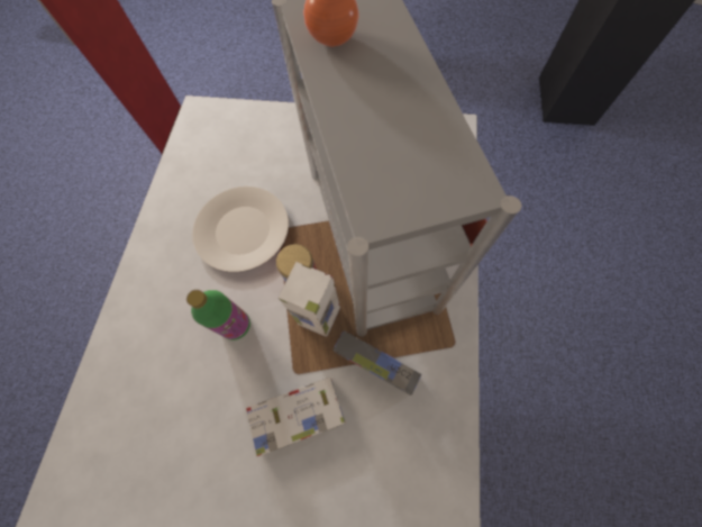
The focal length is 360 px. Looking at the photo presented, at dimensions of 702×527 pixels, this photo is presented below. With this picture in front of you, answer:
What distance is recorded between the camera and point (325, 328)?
71.7 cm

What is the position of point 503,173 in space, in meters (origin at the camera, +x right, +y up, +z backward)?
(0.758, 0.445, -1.789)

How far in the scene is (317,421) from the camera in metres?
0.669

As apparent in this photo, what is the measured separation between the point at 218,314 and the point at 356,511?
43.3 cm

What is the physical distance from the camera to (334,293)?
0.677m

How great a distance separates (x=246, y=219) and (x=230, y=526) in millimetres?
627

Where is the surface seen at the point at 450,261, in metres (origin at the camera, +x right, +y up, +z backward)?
(0.141, 0.003, -0.510)

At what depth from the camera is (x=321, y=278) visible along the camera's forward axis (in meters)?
0.607

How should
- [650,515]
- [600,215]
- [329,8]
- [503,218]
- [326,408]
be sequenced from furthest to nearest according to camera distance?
1. [600,215]
2. [650,515]
3. [326,408]
4. [329,8]
5. [503,218]

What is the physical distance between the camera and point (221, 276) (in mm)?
830

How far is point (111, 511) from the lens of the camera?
0.660 m

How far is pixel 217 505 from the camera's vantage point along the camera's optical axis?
0.658 metres

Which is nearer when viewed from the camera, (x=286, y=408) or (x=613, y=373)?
(x=286, y=408)

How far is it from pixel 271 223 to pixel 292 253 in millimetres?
184

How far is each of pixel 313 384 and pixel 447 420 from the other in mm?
268

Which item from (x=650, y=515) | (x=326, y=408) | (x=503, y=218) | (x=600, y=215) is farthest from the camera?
(x=600, y=215)

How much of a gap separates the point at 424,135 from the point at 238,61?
2173 mm

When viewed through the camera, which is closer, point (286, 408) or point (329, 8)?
point (329, 8)

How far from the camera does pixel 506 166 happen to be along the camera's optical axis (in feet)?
5.919

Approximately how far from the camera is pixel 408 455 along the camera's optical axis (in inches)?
26.68

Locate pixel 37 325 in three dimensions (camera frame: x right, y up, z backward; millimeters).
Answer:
(-1376, -272, -1577)

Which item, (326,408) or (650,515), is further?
(650,515)

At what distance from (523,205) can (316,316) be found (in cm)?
146.7
